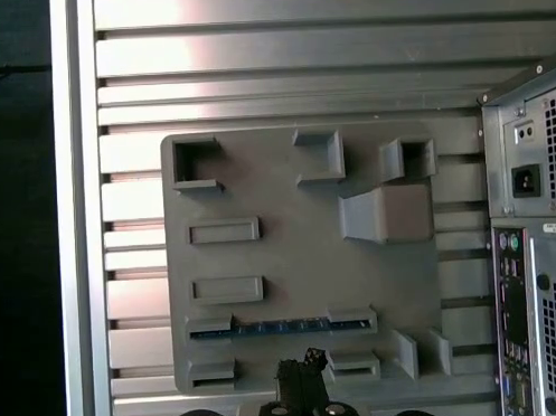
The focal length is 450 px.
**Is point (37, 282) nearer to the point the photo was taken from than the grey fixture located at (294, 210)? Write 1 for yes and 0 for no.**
0

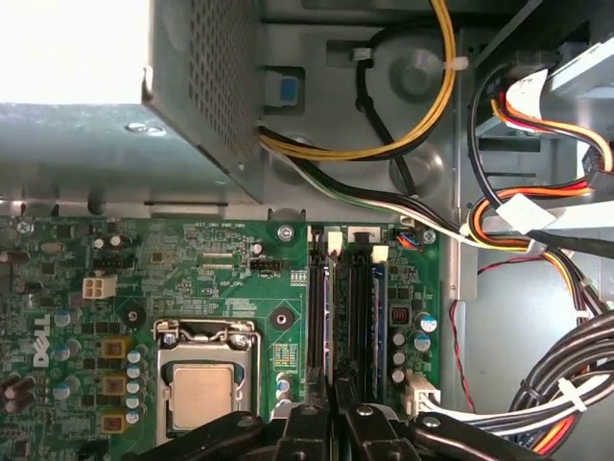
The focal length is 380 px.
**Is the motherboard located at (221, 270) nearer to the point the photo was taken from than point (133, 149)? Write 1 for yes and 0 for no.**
0

